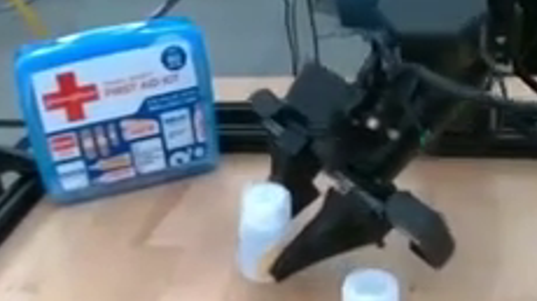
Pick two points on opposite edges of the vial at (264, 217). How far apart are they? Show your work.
Physical size ≈ 6.9 cm
Edges: (261, 281), (266, 183)
Size in the image = √((266 − 261)² + (281 − 183)²) = 98 px
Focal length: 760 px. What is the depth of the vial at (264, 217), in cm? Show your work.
Distance from the camera = focal length × physical size / size in the image = 760 × 6.9 / 98 = 53.5 cm
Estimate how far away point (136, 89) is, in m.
0.629
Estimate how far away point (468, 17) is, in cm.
42.2
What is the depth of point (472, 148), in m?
0.664
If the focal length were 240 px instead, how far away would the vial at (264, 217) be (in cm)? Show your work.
Distance from the camera = focal length × physical size / size in the image = 240 × 6.9 / 98 = 16.9 cm
